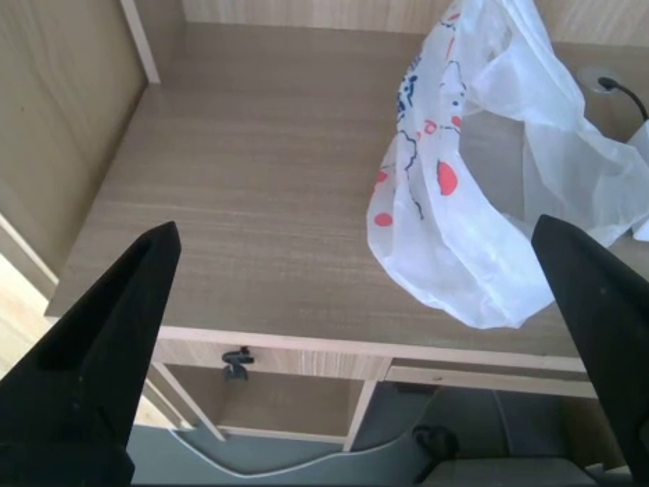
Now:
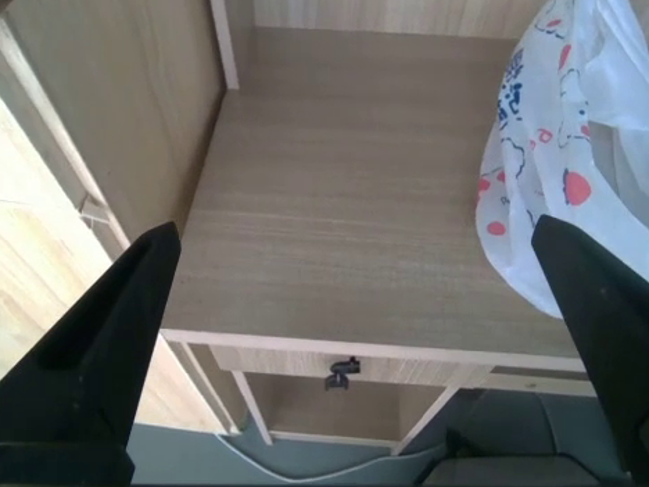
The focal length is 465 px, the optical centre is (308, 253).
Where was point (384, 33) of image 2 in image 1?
[314, 29]
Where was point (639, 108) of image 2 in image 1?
[544, 103]
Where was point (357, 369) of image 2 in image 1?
[249, 359]
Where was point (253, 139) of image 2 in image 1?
[166, 132]
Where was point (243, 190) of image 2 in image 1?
[149, 182]
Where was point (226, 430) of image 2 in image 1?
[176, 425]
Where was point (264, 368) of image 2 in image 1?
[173, 359]
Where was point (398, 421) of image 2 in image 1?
[346, 416]
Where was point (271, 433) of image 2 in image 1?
[220, 428]
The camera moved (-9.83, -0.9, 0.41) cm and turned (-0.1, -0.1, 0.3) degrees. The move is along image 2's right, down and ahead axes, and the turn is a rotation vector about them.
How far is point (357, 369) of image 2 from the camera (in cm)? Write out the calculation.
Match in image 1: (249, 359)
Lens distortion: small
Corrected for the turn = (249, 359) rotated by (0.1, 0.1, -0.3) degrees = (250, 358)
Disparity in x = 250 - 357 = -107 px
Pixels from centre = 250 - 308 = -58 px
Depth = (focal length × move right - pixels from centre × move ahead) / disparity = (465 × (-9.83) - (-58) × 0.41) / (-107) = (-4570.95 - (-23.78)) / (-107) = -4547.17 / (-107) = 42.5 cm
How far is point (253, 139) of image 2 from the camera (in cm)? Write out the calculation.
Match in image 1: (166, 132)
Lens distortion: small
Corrected for the turn = (166, 132) rotated by (0.1, 0.1, -0.3) degrees = (166, 132)
Disparity in x = 166 - 253 = -87 px
Pixels from centre = 166 - 308 = -142 px
Depth = (focal length × move right - pixels from centre × move ahead) / disparity = (465 × (-9.83) - (-142) × 0.41) / (-87) = (-4570.95 - (-58.22)) / (-87) = -4512.73 / (-87) = 51.9 cm
